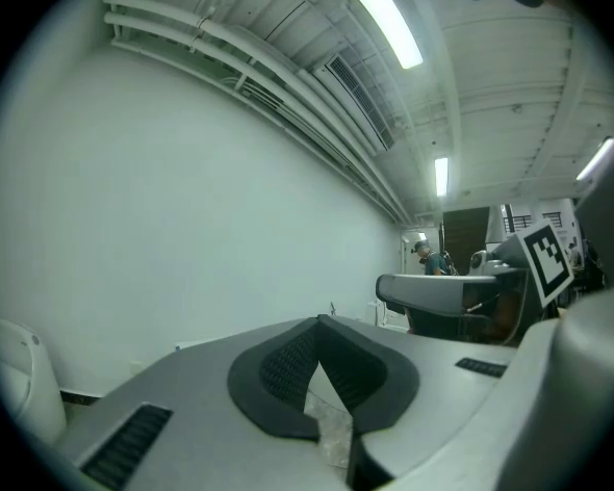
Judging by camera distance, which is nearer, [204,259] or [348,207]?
[204,259]

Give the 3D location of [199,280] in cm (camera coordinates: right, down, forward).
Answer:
(-69.2, 22.5, 89.5)

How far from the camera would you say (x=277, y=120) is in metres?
1.223

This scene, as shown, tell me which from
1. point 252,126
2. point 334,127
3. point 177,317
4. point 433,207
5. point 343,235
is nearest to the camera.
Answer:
point 177,317

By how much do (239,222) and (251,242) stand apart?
0.589ft

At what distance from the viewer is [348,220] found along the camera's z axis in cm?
216.0

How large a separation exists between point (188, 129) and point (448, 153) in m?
2.978

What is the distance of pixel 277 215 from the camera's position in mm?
1346

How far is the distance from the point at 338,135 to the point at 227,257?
1.580 meters

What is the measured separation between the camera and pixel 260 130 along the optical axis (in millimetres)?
1200

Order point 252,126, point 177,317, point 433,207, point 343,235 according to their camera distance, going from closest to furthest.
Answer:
point 177,317 < point 252,126 < point 343,235 < point 433,207

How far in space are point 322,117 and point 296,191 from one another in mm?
769

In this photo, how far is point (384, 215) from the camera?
3.245 meters

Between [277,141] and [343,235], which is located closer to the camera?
[277,141]

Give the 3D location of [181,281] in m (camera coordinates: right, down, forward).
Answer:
(-0.769, 0.222, 0.816)

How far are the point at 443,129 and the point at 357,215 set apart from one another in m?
1.696

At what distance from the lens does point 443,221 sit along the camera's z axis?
3250 millimetres

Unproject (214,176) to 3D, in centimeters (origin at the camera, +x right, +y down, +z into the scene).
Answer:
(-64.8, -48.1, 96.5)

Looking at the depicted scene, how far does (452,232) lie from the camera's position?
3.086 m

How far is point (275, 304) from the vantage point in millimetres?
1298

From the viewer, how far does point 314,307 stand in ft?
5.339

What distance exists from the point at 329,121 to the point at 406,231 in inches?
159.66

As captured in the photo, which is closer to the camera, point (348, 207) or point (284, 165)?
point (284, 165)
